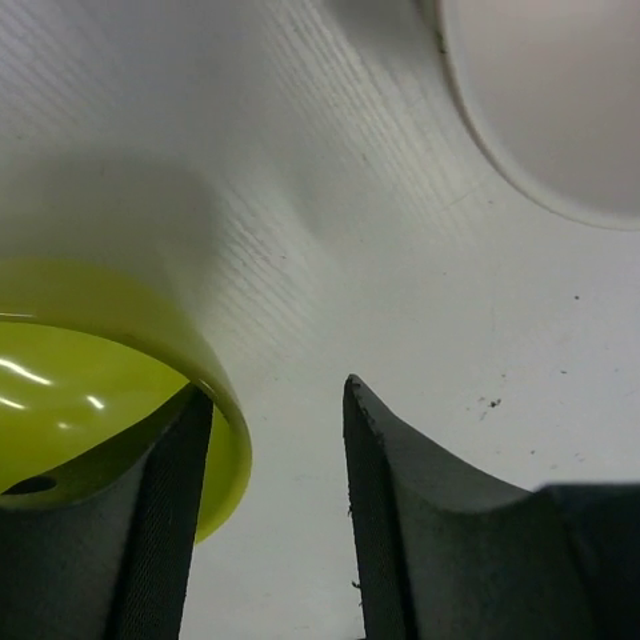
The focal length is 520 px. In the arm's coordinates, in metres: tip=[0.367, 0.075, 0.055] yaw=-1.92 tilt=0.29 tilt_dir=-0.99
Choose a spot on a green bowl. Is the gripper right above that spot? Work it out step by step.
Green bowl: at (15, 402)
Spot straight below the gripper: (254, 314)
Offset right in the image ≈ -0.085 m
Offset up in the image ≈ -0.020 m
Image right, in the arm's axes = (cos(yaw), sin(yaw)) = (cos(-1.92), sin(-1.92)) = (-0.342, -0.940)
Image up, in the arm's axes = (-sin(yaw), cos(yaw)) = (0.940, -0.342)
Move = offset right × image right + offset up × image up = -0.085 × (-0.342, -0.940) + (-0.020) × (0.940, -0.342) = (0.010, 0.087) m
Target = tip + move = (0.367, 0.075) + (0.010, 0.087) = (0.377, 0.162) m
Distance to move = √(0.010² + 0.087²) = 0.088 m
Lined up (within 0.02 m)? 0.088 ≥ 0.02, so no
